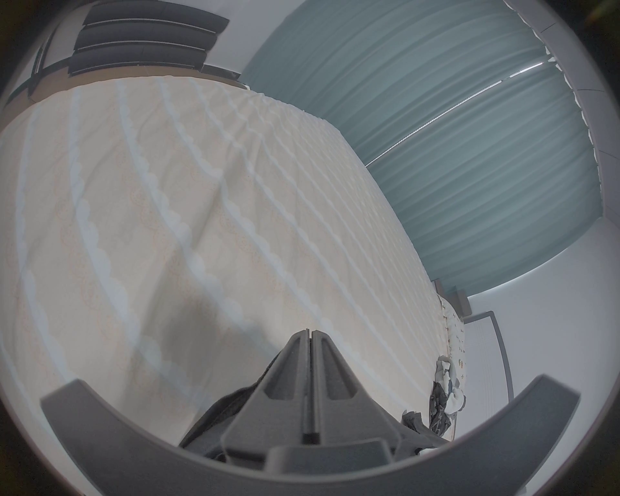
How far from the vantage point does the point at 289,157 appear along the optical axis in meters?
0.342

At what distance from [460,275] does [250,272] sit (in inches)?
78.81

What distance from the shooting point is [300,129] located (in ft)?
1.537

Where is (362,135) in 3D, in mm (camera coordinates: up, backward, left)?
(900, -1141, -424)

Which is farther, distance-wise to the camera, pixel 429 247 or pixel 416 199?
pixel 429 247

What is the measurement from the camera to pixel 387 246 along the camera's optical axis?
574 mm

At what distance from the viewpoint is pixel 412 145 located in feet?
3.337

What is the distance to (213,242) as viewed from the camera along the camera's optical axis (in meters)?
0.158

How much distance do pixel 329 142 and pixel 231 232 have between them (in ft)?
2.105

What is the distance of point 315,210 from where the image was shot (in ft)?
1.041

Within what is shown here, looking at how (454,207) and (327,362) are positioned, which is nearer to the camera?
(327,362)

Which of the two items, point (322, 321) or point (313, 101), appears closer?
point (322, 321)

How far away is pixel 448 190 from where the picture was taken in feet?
3.445

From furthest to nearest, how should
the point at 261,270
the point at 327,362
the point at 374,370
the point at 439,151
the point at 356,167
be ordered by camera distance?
the point at 439,151 > the point at 356,167 > the point at 374,370 > the point at 261,270 > the point at 327,362

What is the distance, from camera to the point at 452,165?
945mm

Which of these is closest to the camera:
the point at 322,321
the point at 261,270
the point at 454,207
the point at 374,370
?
the point at 261,270

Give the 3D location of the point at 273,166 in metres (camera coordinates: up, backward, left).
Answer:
(0.151, -0.285, 0.067)

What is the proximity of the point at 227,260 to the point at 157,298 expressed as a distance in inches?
2.98

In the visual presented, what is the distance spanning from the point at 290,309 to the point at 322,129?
781 mm

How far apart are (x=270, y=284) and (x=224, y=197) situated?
0.393 ft

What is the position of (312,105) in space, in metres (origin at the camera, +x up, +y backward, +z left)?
(1.263, -1.197, -0.023)

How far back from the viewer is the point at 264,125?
1.068ft

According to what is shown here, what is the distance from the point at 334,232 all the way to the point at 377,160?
47.06 inches
